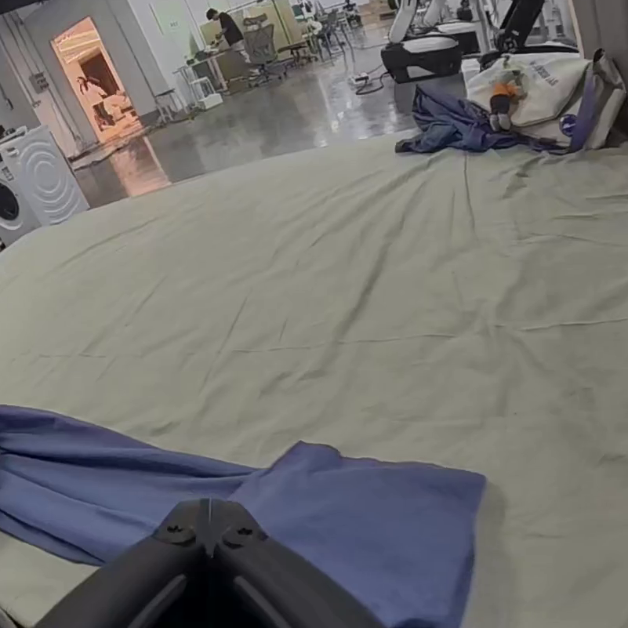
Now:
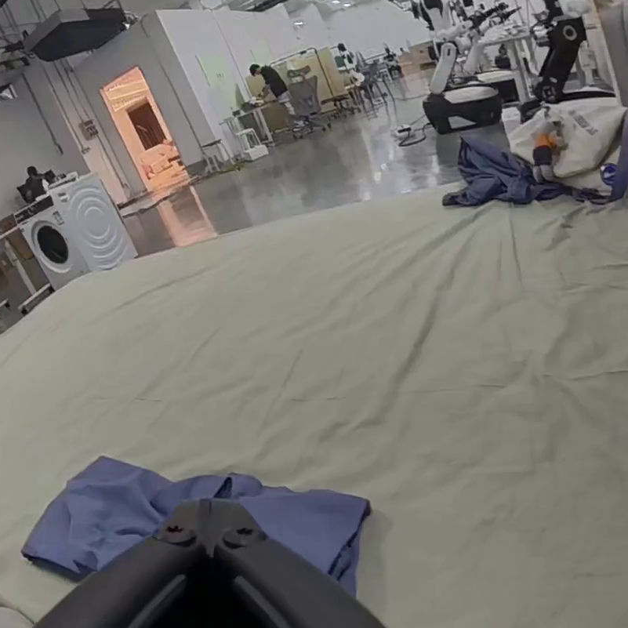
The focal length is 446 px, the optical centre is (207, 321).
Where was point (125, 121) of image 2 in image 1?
[77, 73]
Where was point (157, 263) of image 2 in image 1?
[106, 214]
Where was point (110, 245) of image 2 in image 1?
[60, 198]
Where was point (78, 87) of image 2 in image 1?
[28, 39]
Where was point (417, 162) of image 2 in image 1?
[374, 111]
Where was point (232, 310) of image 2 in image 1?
[178, 260]
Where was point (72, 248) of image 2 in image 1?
[22, 204]
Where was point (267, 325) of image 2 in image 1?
[213, 275]
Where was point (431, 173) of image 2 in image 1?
[388, 122]
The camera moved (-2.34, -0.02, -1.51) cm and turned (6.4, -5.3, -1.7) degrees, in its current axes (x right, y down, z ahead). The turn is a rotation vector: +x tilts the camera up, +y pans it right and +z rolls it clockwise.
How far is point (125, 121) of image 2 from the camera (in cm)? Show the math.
Same point in image 1: (77, 73)
Lens distortion: too large to triangulate
Estimated depth ~ 730.9 cm
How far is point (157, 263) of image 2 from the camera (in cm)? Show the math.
Same point in image 1: (106, 214)
Lens distortion: small
Without the rotation = (106, 214) rotated by (-6.4, 5.3, 1.7) degrees = (153, 265)
Disparity in x = 153 - 157 = -4 px, too small to triangulate
Estimated depth ~ 143.7 cm
